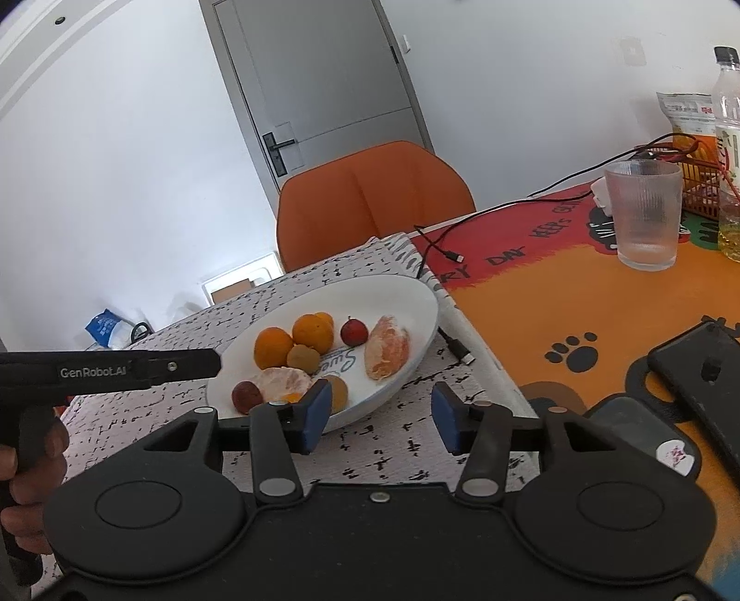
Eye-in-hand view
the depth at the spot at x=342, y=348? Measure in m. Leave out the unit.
0.31
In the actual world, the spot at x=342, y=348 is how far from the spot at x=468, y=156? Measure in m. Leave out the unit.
1.28
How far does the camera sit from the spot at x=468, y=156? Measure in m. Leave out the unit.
1.33
